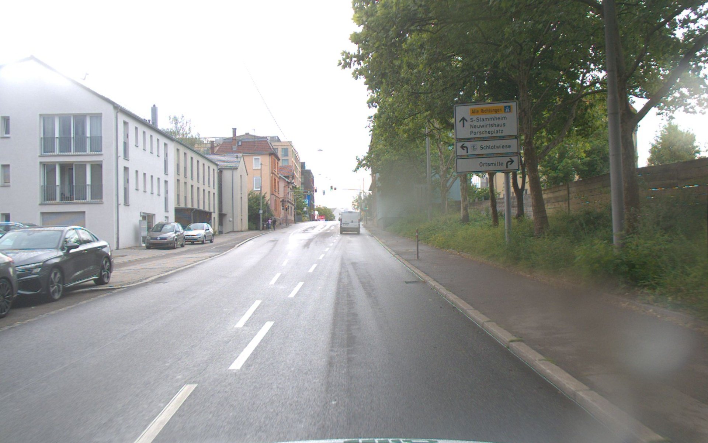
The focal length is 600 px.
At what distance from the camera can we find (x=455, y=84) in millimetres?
21288

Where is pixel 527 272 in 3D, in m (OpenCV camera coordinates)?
(4.17, 1.29, 14.84)

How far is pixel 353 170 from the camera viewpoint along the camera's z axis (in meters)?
63.5

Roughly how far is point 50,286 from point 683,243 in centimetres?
1244

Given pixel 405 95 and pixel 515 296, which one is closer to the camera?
pixel 515 296

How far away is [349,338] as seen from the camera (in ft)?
25.8

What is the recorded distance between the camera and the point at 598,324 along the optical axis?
26.0 feet

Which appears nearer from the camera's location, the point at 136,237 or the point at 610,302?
the point at 610,302

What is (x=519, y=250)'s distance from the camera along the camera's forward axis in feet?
53.5

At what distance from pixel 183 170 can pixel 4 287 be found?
160 ft

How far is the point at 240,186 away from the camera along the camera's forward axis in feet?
254

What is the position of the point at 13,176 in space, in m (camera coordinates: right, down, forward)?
(-20.40, -2.34, 35.02)

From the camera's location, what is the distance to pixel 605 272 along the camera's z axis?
10626 millimetres

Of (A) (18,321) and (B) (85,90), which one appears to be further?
(B) (85,90)

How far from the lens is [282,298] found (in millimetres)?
11769

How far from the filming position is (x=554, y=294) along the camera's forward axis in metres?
11.1

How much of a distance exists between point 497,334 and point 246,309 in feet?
15.2

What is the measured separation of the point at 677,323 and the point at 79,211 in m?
34.3

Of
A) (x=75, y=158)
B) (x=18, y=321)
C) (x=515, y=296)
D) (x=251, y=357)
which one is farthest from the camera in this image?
(x=75, y=158)

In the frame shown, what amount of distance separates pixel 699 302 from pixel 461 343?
3324 mm

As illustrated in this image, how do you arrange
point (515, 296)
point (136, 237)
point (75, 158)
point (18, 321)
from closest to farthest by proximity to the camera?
point (18, 321) → point (515, 296) → point (75, 158) → point (136, 237)

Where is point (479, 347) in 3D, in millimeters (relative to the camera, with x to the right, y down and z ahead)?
(1465, 1514, 7289)

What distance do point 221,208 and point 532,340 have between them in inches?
2777
